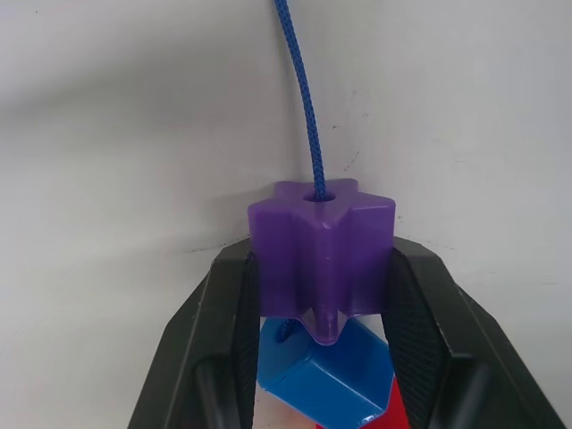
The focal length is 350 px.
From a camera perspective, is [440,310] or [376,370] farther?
[376,370]

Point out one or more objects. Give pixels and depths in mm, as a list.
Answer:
- purple block (323, 260): 75 mm

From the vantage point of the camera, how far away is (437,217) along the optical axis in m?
0.10

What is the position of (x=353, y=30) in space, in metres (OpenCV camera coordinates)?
(0.016, -0.043, 0.082)

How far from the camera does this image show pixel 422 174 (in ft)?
0.32

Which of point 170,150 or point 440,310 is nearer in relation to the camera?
point 440,310

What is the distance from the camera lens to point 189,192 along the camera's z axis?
103 millimetres

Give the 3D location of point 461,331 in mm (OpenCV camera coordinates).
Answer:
(31, 21, 61)

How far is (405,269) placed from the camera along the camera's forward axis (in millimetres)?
74

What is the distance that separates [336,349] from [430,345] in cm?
3.7

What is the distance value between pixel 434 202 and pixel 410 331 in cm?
4.4

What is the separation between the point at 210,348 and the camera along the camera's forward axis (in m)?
0.06

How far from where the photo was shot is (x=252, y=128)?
9.3 centimetres

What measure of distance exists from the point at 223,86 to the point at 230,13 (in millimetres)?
16

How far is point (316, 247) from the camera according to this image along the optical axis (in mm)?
75

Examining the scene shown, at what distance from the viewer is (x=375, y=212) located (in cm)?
7.9

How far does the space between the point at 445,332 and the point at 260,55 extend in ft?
0.23
